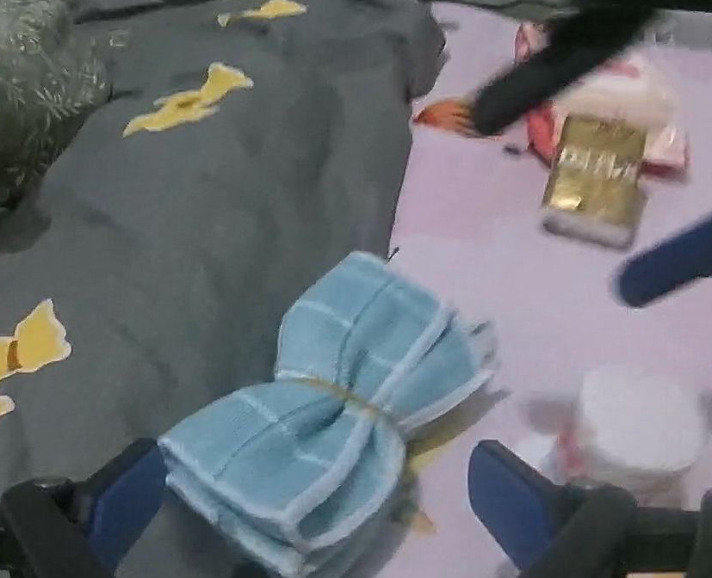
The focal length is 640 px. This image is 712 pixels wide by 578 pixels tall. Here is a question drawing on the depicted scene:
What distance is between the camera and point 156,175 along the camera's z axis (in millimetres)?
302

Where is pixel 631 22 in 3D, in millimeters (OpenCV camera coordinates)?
(62, -58, 124)

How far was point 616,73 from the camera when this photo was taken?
0.41 meters

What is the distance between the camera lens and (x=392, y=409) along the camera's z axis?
224 mm

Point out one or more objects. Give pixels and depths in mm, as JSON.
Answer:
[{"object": "gold foil packet", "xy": [597, 179], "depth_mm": 348}, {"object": "pale pink sheet", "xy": [525, 281], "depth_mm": 325}, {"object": "small white round container", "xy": [637, 428], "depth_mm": 188}]

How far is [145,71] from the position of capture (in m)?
0.50

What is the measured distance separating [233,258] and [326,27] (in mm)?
256

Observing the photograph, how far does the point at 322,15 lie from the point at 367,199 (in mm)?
214

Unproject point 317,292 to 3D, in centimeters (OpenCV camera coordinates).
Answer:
(-1.5, 0.1, 25.4)

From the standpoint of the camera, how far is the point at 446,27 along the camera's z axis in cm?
58.9

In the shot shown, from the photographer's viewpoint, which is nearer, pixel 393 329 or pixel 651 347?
pixel 393 329

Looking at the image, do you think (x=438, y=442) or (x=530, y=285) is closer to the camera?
(x=438, y=442)

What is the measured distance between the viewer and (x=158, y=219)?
279 mm

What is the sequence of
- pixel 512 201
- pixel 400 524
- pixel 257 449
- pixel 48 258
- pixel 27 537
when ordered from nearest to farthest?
pixel 27 537 → pixel 257 449 → pixel 400 524 → pixel 48 258 → pixel 512 201

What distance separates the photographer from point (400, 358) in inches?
9.35

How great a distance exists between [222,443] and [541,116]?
1.052 ft

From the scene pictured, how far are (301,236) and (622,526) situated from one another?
23.3 centimetres

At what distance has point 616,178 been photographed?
347 millimetres
